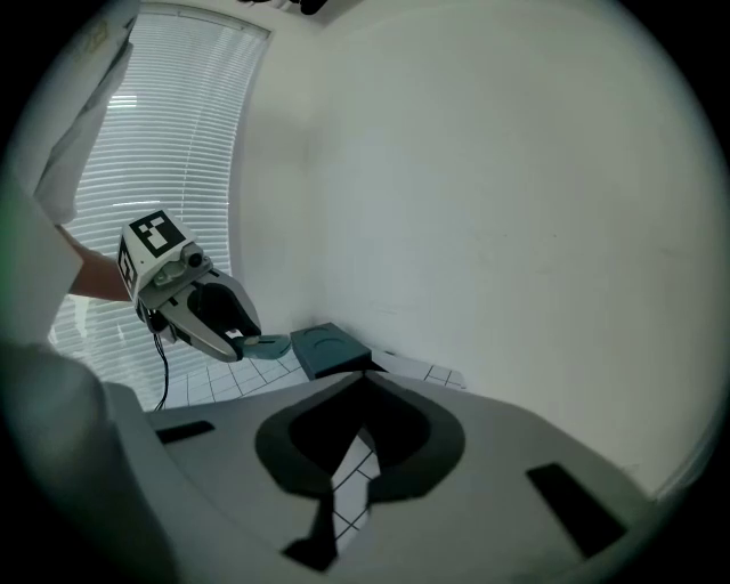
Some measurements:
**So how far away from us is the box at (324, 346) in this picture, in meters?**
Relative to the camera, the box at (324, 346) sits at a depth of 0.43 meters.

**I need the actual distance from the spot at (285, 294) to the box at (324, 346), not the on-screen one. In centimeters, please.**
The real-world distance between the spot at (285, 294) and the box at (324, 346) is approximately 30 centimeters.

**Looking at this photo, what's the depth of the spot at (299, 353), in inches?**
The spot at (299, 353) lies at roughly 17 inches from the camera.

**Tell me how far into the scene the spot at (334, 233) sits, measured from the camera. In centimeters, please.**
In this image, the depth of the spot at (334, 233) is roughly 57 centimeters.

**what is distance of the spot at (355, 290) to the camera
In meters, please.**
The spot at (355, 290) sits 0.55 meters from the camera.

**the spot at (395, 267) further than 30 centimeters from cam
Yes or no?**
yes

